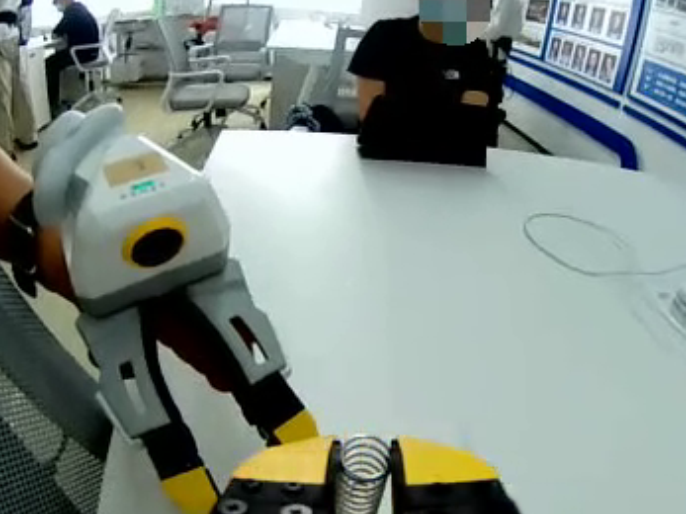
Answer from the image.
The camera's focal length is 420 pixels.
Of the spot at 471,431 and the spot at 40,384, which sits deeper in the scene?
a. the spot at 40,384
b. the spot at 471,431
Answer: b.
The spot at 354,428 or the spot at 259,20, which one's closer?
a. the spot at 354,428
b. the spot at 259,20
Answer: a.
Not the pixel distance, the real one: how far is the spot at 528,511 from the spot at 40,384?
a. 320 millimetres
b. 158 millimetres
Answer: a.
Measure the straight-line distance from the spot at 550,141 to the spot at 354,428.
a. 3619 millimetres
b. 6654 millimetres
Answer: a.
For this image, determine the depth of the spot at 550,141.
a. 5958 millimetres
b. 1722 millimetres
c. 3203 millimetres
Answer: c.
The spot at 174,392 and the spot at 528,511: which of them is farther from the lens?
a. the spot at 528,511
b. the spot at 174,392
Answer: b.
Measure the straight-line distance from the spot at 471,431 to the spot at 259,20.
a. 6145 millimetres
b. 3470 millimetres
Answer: b.
